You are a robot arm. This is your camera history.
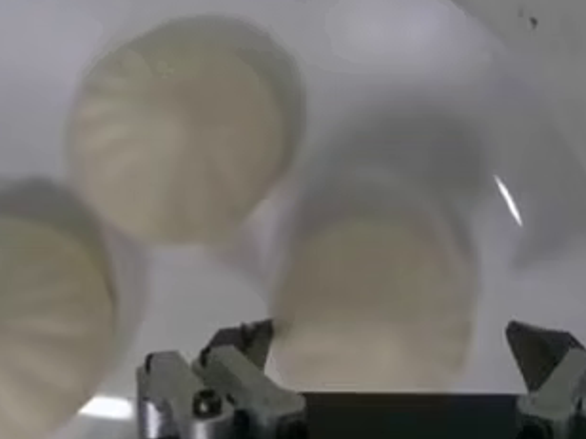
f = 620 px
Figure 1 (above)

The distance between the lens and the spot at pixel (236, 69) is 246 mm.
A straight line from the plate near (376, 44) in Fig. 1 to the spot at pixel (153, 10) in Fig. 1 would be 89 mm long.
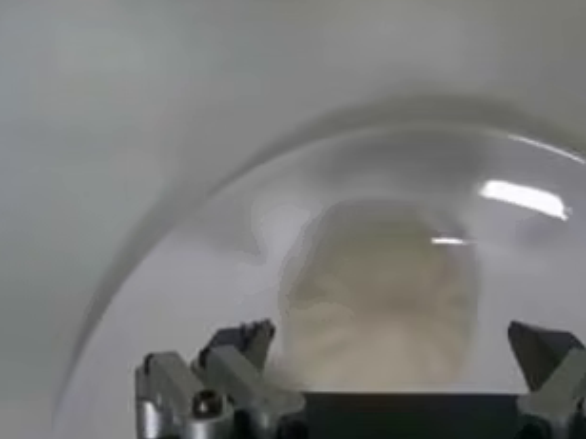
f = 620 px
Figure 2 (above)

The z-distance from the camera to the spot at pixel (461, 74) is 297 mm.
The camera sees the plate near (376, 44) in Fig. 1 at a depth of 252 mm.
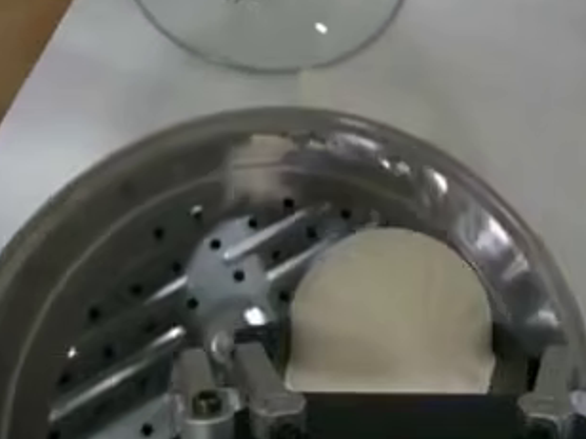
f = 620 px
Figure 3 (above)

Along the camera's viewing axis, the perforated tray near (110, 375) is 346 mm out.
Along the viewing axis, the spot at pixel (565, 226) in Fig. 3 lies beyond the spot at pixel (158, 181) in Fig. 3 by 198 mm.
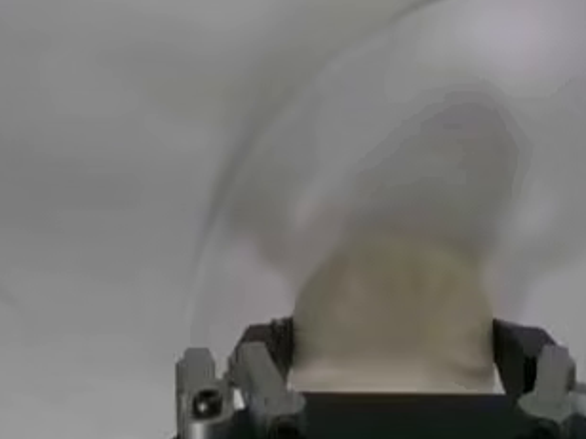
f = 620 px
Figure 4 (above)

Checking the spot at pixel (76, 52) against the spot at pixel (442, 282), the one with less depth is the spot at pixel (442, 282).
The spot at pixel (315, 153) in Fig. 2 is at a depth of 266 mm.
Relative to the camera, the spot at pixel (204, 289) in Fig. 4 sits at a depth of 254 mm.
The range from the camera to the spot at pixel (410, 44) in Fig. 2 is 300 mm.
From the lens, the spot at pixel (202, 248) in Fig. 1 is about 258 mm away.
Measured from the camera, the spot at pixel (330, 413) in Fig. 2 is 162 mm away.
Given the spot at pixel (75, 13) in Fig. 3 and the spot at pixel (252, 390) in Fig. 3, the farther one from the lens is the spot at pixel (75, 13) in Fig. 3.
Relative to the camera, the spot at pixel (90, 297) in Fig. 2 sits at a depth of 290 mm.
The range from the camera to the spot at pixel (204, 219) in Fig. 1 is 247 mm.
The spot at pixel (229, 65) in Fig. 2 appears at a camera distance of 301 mm.
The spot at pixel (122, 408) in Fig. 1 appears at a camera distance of 253 mm.
